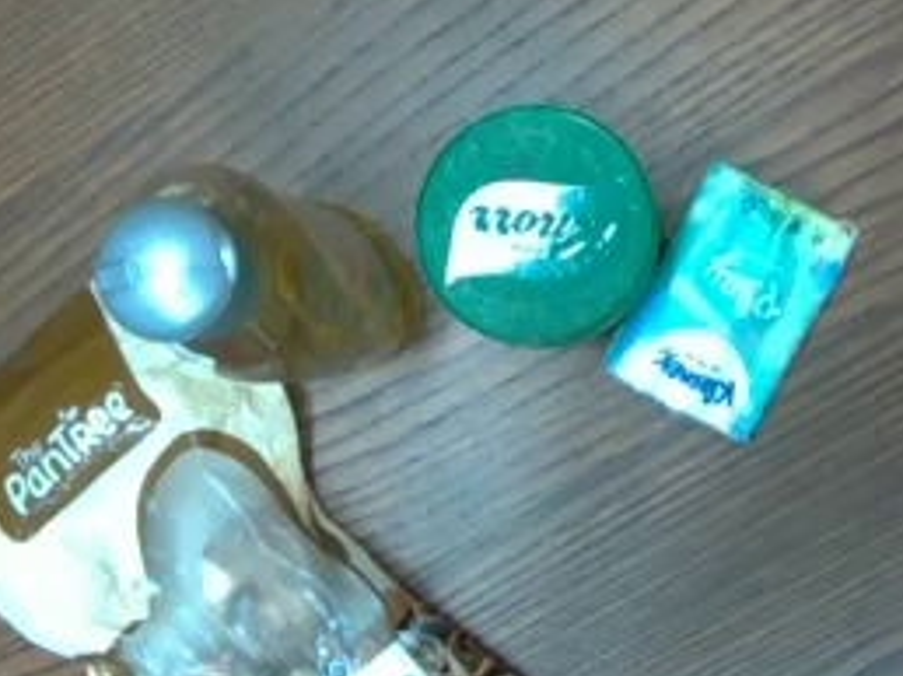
If a caption for this image read 'the teal wipes packet seen at (x=712, y=338) is on the left, the green-lidded jar is on the right', would the caption contain an error?
Yes.
Suppose a bug flipped the camera feed horizontally. Would the teal wipes packet seen at (x=712, y=338) then show up to the left or right of the green-lidded jar?
Left.
If the items were listed from top to bottom as they appear in the image, would the green-lidded jar come after the teal wipes packet seen at (x=712, y=338)?
No.
